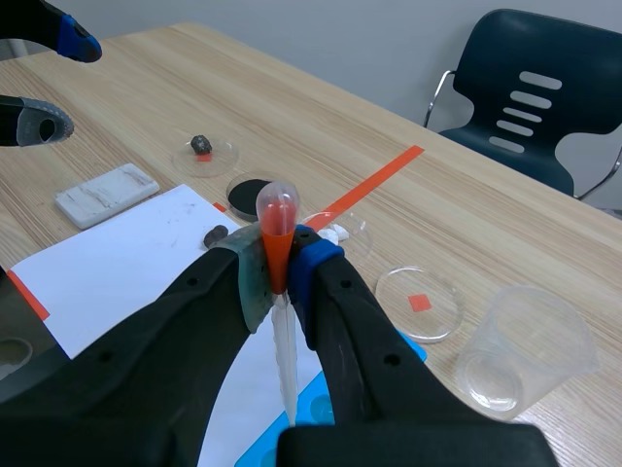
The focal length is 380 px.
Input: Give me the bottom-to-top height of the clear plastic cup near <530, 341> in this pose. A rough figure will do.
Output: 91 mm
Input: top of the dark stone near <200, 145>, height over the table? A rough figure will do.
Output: 23 mm
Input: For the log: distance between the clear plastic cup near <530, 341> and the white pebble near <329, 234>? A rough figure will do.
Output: 224 mm
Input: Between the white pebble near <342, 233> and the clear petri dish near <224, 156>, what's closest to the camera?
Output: the white pebble
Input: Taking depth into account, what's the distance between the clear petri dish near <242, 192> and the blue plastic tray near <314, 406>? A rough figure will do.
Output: 288 mm
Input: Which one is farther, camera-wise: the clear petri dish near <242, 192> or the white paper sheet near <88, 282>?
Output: the clear petri dish
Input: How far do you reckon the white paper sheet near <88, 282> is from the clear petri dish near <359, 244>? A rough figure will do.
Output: 293 mm
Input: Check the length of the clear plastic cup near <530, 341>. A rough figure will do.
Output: 115 mm
